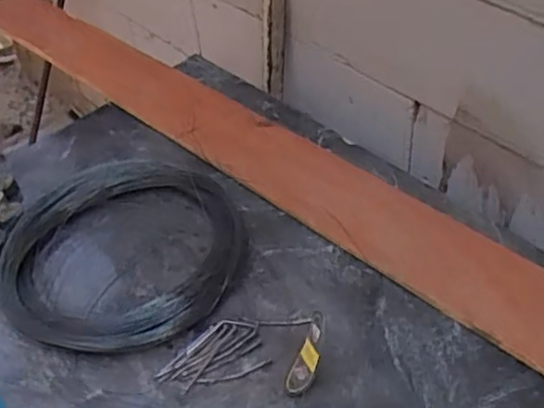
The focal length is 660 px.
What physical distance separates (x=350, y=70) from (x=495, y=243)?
412 mm

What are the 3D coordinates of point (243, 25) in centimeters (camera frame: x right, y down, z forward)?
(-5.3, -33.2, 123.0)

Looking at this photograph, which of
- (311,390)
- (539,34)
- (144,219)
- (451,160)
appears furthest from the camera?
(451,160)

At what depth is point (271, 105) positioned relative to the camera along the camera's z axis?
1.03 meters

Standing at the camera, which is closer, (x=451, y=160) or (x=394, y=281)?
(x=394, y=281)

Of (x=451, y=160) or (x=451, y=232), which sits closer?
(x=451, y=232)

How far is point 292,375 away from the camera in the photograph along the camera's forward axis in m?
0.70

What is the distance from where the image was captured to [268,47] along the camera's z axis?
113.0 centimetres

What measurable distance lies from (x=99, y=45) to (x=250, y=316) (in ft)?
1.94

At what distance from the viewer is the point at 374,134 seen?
111.0 cm

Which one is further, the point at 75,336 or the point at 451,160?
the point at 451,160

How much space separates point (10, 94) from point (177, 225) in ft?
5.27

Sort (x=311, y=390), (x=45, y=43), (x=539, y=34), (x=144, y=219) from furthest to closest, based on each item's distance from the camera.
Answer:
1. (x=45, y=43)
2. (x=144, y=219)
3. (x=539, y=34)
4. (x=311, y=390)

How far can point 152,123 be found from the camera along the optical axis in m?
1.02

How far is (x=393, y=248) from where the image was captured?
0.81 m

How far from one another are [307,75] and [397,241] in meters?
0.44

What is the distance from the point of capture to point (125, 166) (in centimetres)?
94.6

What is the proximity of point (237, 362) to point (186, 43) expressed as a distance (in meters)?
0.88

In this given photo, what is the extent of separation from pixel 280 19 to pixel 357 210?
415mm

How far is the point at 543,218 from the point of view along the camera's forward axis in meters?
0.91

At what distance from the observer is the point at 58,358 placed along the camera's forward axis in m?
0.75

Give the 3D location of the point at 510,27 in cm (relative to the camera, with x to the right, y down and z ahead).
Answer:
(29.6, -21.9, 80.4)

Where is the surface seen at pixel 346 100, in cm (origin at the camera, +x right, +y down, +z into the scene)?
(12.6, -17.6, 111.5)
